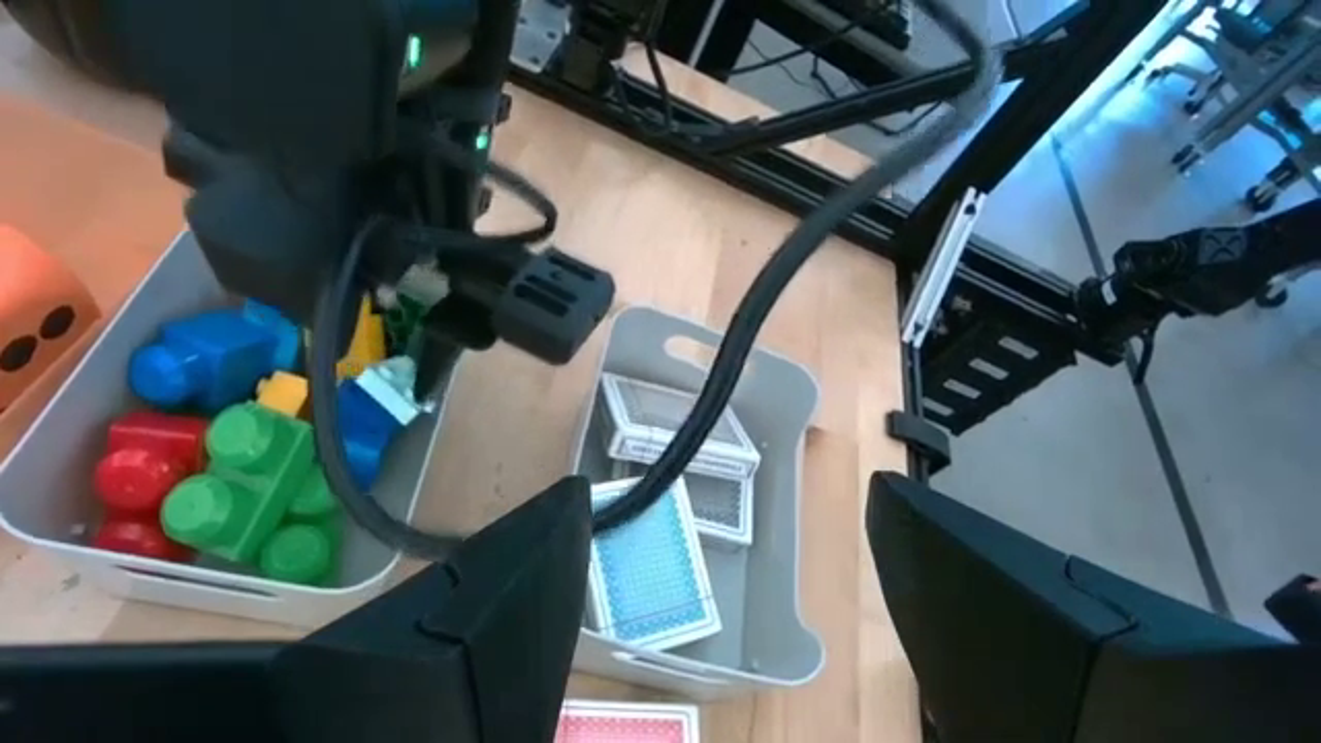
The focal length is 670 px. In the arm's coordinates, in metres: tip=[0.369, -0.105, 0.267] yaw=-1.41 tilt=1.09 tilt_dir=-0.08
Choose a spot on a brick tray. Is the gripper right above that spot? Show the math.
Brick tray: at (75, 556)
Where the gripper would land: below the picture
Gap right in the picture ≈ -0.148 m
Gap up in the picture ≈ 0.044 m
Picture right, in the arm's axes = (cos(yaw), sin(yaw)) = (cos(-1.41), sin(-1.41)) = (0.160, -0.987)
Picture up, in the arm's axes = (-sin(yaw), cos(yaw)) = (0.987, 0.160)
Move = gap right × picture right + gap up × picture up = -0.148 × (0.160, -0.987) + 0.044 × (0.987, 0.160) = (0.020, 0.153) m
New position = tip + move = (0.369, -0.105) + (0.020, 0.153) = (0.389, 0.048) m
Distance to move = √(0.020² + 0.153²) = 0.154 m
Lined up (within 0.02 m)? 0.154 ≥ 0.02, so no
